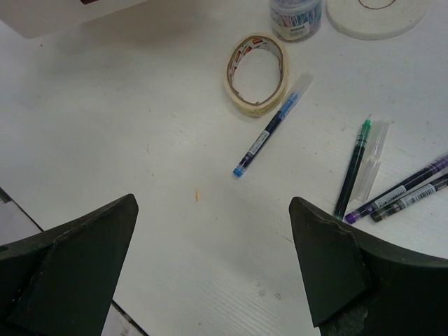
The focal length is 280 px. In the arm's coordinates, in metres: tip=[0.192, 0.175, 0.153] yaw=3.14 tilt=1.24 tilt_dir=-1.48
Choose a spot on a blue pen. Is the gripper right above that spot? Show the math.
Blue pen: pixel (304, 82)
Where the gripper would land: (254, 233)
Offset right in the image: about 0.065 m
Offset up in the image: about 0.165 m
Image right, in the arm's axes = (cos(yaw), sin(yaw)) = (cos(3.14), sin(3.14)) = (-1.000, 0.002)
Image up, in the arm's axes = (-sin(yaw), cos(yaw)) = (-0.002, -1.000)
Move = offset right * image right + offset up * image up = 0.065 * (-1.000, 0.002) + 0.165 * (-0.002, -1.000) = (-0.065, -0.165) m
Target = tip + move = (0.192, 0.175) + (-0.065, -0.165) = (0.127, 0.010) m
Length of the move = sqrt((-0.065)^2 + (-0.165)^2) = 0.177 m
Lined up (within 0.02 m)? 0.177 >= 0.02, so no
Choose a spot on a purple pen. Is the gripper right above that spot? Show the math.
Purple pen: pixel (439, 164)
Where the gripper would land: (254, 233)
Offset right in the image: about 0.174 m
Offset up in the image: about 0.055 m
Image right, in the arm's axes = (cos(yaw), sin(yaw)) = (cos(3.14), sin(3.14)) = (-1.000, 0.002)
Image up, in the arm's axes = (-sin(yaw), cos(yaw)) = (-0.002, -1.000)
Move = offset right * image right + offset up * image up = 0.174 * (-1.000, 0.002) + 0.055 * (-0.002, -1.000) = (-0.174, -0.055) m
Target = tip + move = (0.192, 0.175) + (-0.174, -0.055) = (0.018, 0.120) m
Length of the move = sqrt((-0.174)^2 + (-0.055)^2) = 0.182 m
Lined up (within 0.02 m)? 0.182 >= 0.02, so no
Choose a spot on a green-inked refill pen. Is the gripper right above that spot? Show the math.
Green-inked refill pen: pixel (358, 152)
Where the gripper would land: (254, 233)
Offset right in the image: about 0.108 m
Offset up in the image: about 0.074 m
Image right, in the arm's axes = (cos(yaw), sin(yaw)) = (cos(3.14), sin(3.14)) = (-1.000, 0.002)
Image up, in the arm's axes = (-sin(yaw), cos(yaw)) = (-0.002, -1.000)
Move = offset right * image right + offset up * image up = 0.108 * (-1.000, 0.002) + 0.074 * (-0.002, -1.000) = (-0.108, -0.074) m
Target = tip + move = (0.192, 0.175) + (-0.108, -0.074) = (0.084, 0.101) m
Length of the move = sqrt((-0.108)^2 + (-0.074)^2) = 0.131 m
Lined up (within 0.02 m)? 0.131 >= 0.02, so no
